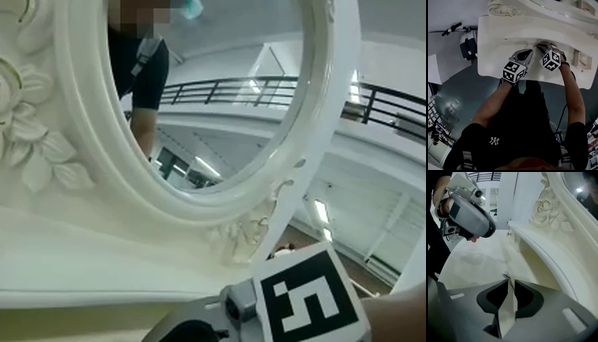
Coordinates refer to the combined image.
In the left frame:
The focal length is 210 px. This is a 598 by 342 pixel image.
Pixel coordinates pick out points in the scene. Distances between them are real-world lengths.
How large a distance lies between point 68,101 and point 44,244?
0.438 ft

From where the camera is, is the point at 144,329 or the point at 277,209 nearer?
the point at 144,329

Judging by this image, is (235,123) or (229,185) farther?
(235,123)

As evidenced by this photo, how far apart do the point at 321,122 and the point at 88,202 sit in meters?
0.612

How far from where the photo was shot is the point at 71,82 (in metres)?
0.166

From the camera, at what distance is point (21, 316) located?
110 mm

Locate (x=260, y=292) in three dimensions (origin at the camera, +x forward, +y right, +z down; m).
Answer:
(0.132, 0.037, 0.081)

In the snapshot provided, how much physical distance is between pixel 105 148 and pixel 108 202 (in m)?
0.067

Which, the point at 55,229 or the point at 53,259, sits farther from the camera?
the point at 55,229

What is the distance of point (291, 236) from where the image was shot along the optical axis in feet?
14.974

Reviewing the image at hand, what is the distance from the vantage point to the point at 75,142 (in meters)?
0.186

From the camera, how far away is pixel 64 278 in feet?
0.336

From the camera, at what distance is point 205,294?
0.748 feet

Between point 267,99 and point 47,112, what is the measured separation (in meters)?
4.411

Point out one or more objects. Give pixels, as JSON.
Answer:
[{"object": "oval mirror", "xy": [207, 53]}]

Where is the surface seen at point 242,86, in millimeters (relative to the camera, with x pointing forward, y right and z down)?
(4445, 621, -1693)

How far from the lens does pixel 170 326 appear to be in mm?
151

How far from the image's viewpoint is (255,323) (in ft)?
0.415
